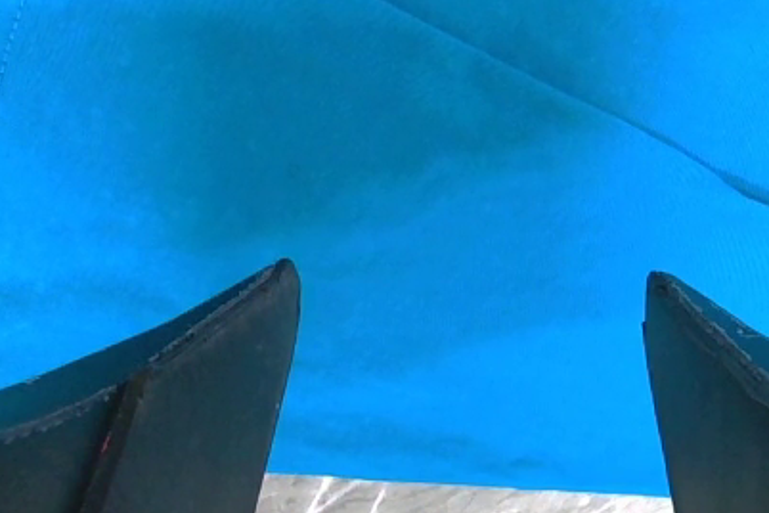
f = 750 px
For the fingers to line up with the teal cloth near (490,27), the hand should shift 0.3 cm to the right.
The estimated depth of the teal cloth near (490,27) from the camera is 17.9 cm.
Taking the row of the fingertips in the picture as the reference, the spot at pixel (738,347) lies below it.
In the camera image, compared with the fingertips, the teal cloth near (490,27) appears higher.
